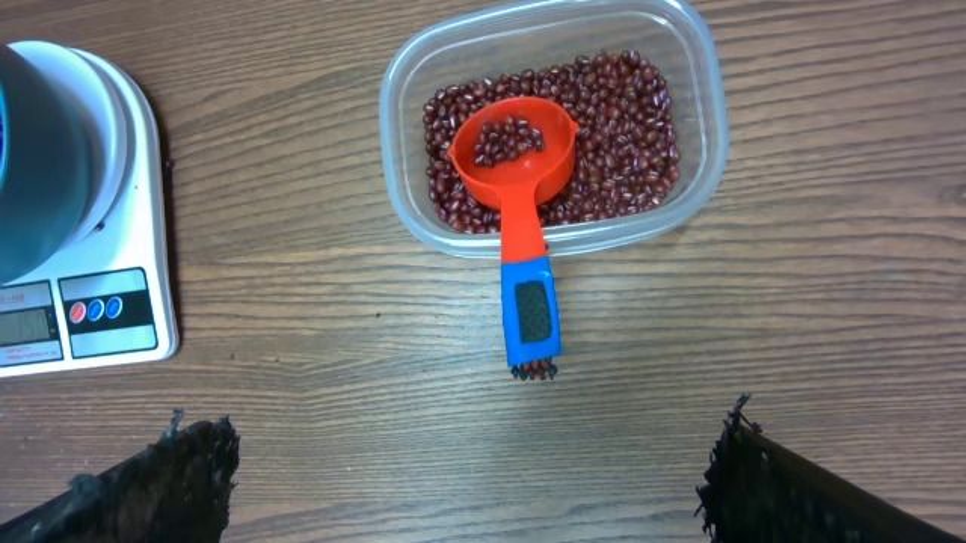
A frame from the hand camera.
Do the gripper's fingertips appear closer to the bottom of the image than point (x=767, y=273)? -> Yes.
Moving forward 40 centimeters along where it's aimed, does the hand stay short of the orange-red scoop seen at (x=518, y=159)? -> No.
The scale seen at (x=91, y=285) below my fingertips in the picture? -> No.
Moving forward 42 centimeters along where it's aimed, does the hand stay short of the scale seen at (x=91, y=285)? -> No.
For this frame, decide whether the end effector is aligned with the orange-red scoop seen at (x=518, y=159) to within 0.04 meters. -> Yes.
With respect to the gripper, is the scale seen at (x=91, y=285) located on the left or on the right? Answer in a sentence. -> From the hand's current position, the scale seen at (x=91, y=285) is to the left.
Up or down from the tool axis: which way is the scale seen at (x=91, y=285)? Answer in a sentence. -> To aim directly at the scale seen at (x=91, y=285), the end effector must shift, in its own frame, down.
